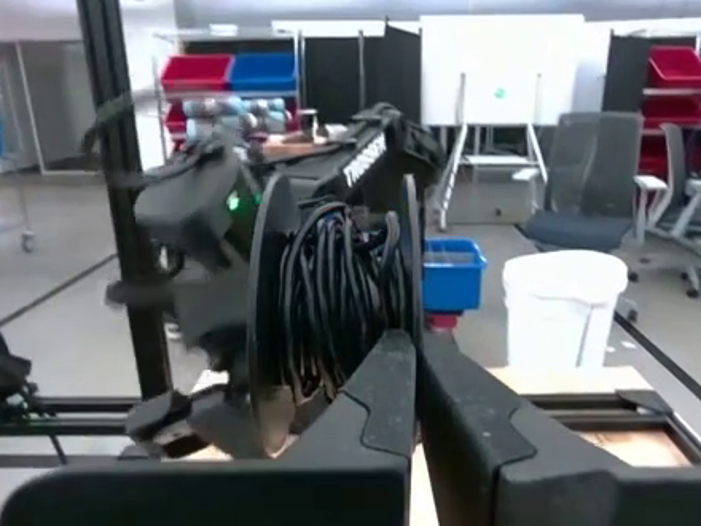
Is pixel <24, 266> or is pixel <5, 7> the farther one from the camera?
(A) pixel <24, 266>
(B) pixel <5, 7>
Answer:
(B)
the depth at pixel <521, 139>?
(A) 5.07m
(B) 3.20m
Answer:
(A)
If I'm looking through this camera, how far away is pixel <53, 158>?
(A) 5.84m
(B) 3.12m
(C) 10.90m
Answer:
(A)
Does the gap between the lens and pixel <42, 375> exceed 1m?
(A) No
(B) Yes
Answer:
(B)
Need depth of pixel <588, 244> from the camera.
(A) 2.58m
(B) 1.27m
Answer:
(A)
